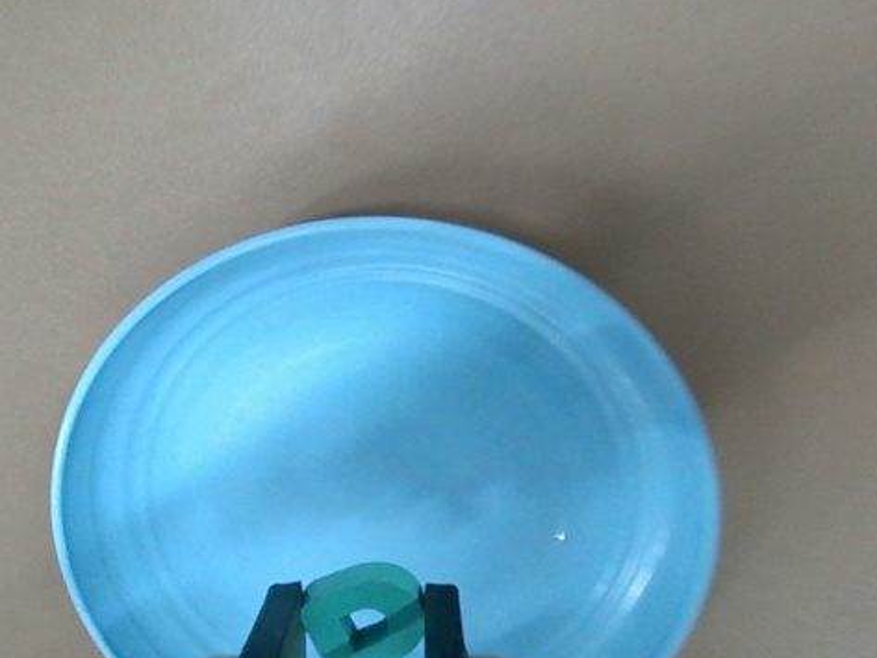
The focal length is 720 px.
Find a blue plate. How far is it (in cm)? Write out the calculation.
Location: (414, 393)
Edges: (56, 456), (713, 459)
Size in the image = √((713 − 56)² + (459 − 456)²) = 657 px
True size ≈ 18.7 cm
Distance = focal length × true size / size in the image = 720 × 18.7 / 657 = 20.5 cm
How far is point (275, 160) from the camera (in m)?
0.204
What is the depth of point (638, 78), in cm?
19.6
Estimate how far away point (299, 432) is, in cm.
22.3
